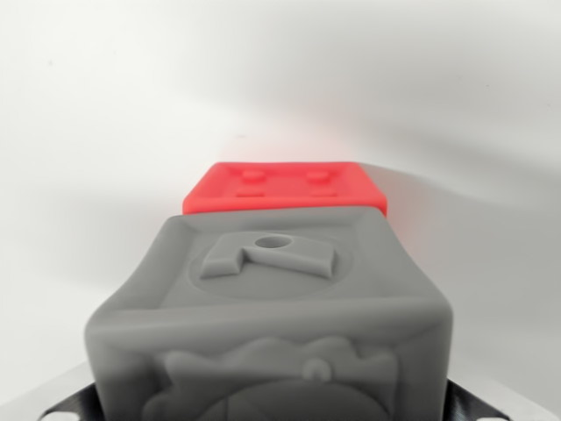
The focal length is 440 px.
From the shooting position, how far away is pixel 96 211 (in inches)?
6.60

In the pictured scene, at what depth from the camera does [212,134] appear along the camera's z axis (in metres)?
0.160

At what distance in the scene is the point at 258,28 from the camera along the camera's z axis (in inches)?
5.89

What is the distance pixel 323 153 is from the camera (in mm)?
161

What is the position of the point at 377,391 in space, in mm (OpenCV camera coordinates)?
(15, 30, 74)

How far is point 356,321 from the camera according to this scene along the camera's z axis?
7.0cm

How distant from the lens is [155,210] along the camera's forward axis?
0.168 meters

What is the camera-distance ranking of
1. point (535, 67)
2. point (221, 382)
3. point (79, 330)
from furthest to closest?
point (79, 330) > point (535, 67) > point (221, 382)

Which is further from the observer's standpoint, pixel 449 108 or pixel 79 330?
pixel 79 330

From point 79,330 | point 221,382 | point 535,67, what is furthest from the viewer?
point 79,330

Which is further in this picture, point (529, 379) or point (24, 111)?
point (529, 379)

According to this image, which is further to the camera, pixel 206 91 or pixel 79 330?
pixel 79 330

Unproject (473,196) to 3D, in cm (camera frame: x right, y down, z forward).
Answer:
(6.9, -0.6, 16.6)

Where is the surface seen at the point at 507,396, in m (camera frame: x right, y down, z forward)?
(0.040, 0.033, 0.081)

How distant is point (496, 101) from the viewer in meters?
0.156

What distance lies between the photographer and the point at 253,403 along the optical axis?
0.073 m

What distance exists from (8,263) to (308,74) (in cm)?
13.5

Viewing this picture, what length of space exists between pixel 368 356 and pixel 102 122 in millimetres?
129

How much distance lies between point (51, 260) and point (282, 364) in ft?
0.452

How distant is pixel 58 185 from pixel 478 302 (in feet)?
0.549

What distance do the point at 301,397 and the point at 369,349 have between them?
1.3 cm

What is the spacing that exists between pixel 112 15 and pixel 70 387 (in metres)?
0.120

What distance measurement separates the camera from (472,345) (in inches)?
7.23
